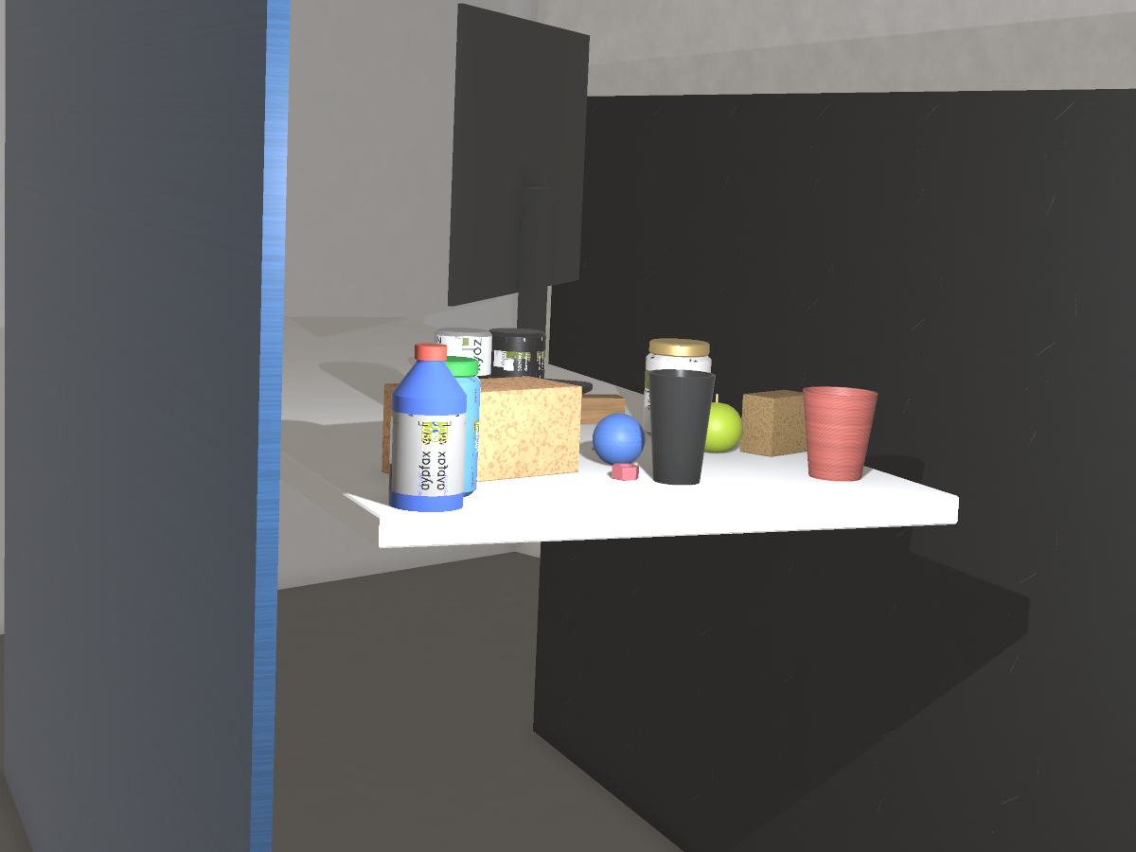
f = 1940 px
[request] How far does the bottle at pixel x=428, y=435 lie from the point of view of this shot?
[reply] 1.77 m
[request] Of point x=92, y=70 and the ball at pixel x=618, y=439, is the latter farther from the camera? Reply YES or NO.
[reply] NO
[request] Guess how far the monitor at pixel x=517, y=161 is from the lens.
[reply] 2.55 m
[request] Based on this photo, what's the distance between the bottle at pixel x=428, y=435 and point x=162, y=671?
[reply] 0.53 m
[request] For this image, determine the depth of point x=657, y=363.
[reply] 2.28 m
